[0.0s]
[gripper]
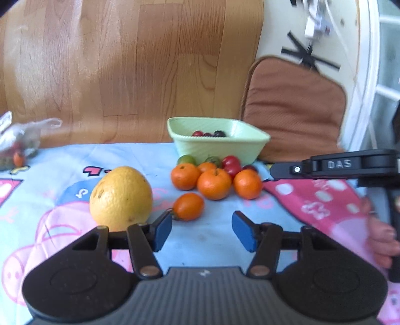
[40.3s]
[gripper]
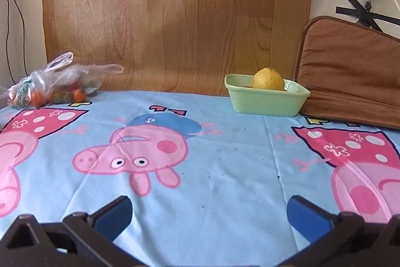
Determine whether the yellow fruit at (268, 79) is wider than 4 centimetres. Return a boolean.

true

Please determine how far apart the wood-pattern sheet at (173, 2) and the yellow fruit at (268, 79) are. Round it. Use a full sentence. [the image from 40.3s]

The direct distance between the wood-pattern sheet at (173, 2) and the yellow fruit at (268, 79) works out to 30 centimetres.

